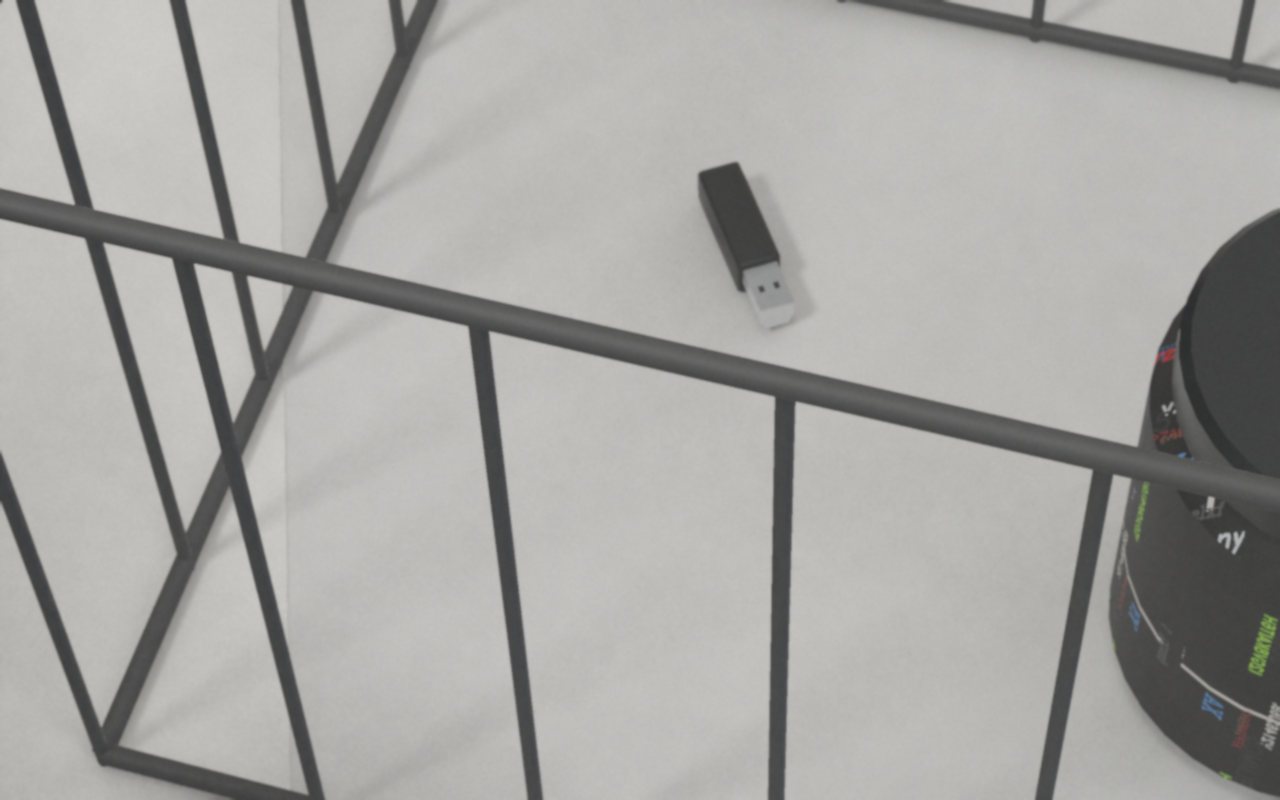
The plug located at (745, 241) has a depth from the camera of 70.1 centimeters.
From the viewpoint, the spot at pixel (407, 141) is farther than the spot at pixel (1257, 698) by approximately 13.4 centimeters.
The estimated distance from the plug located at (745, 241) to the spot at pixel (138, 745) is 17.4 centimeters.
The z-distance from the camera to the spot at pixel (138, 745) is 64.7 centimeters.
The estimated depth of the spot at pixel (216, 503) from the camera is 67.4 centimeters.
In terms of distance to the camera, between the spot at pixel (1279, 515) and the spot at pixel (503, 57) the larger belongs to the spot at pixel (503, 57).
